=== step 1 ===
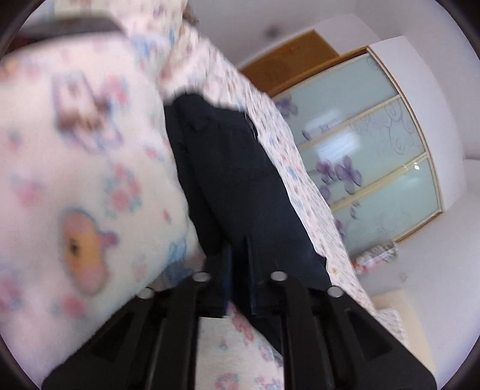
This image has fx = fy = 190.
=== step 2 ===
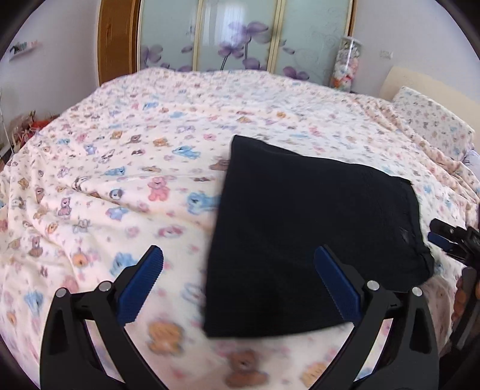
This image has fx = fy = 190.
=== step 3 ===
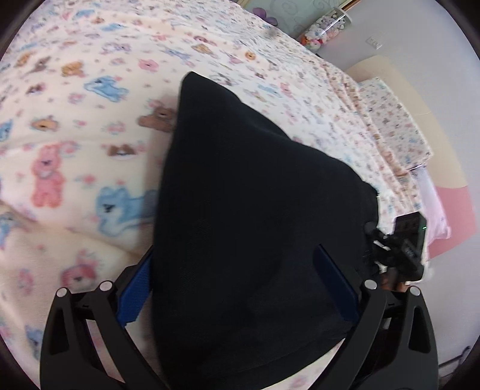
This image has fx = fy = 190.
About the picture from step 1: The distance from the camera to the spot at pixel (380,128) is five feet.
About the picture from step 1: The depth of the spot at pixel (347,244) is seven feet.
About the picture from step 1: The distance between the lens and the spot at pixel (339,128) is six feet.
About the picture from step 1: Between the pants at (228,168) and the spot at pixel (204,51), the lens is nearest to the pants at (228,168).
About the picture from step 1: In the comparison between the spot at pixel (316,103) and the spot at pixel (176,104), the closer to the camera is the spot at pixel (176,104).
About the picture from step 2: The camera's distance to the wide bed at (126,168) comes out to one foot.
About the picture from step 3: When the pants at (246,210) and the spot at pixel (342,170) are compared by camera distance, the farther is the spot at pixel (342,170).
